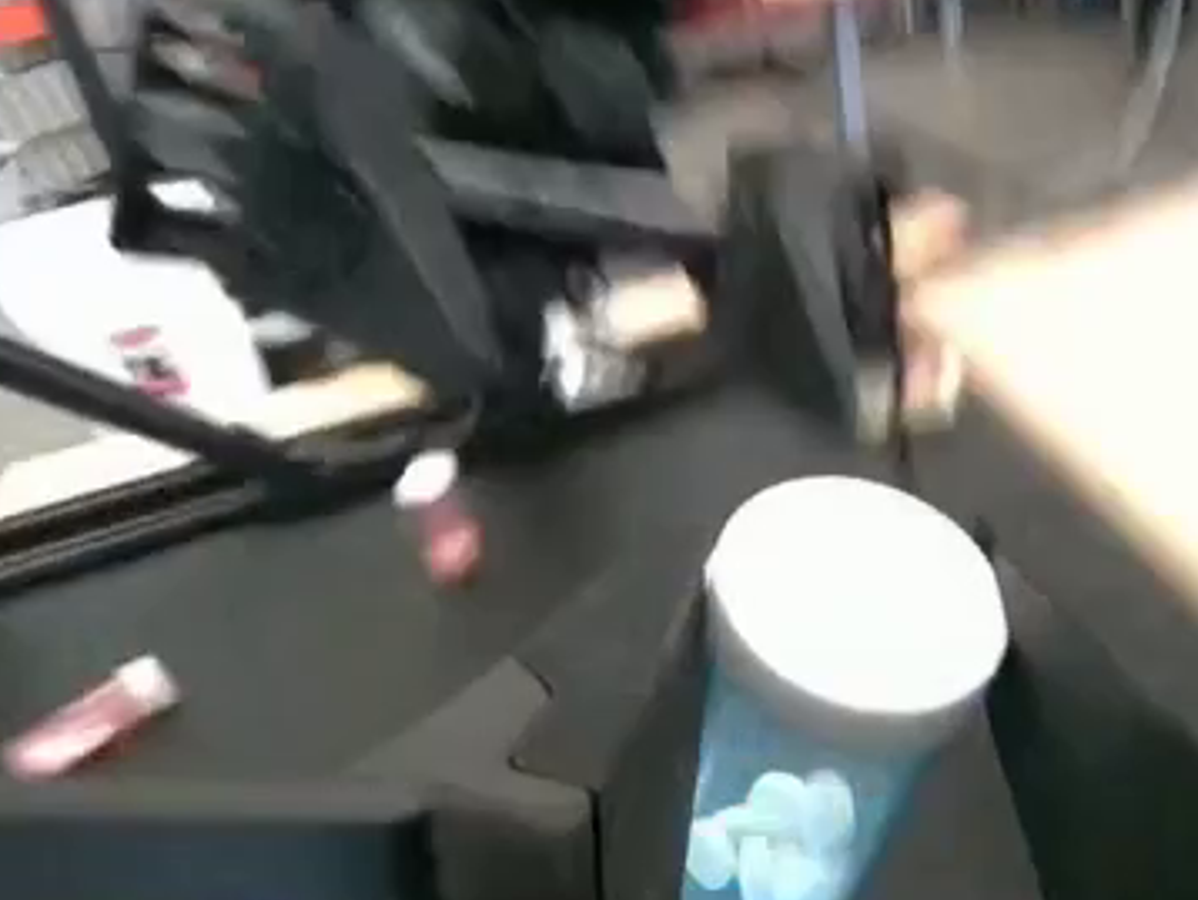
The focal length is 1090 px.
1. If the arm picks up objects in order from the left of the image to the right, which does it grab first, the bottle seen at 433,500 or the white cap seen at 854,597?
the bottle
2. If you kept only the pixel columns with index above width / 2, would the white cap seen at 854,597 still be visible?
yes
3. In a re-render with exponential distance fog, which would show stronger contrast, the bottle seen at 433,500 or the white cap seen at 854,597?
the white cap
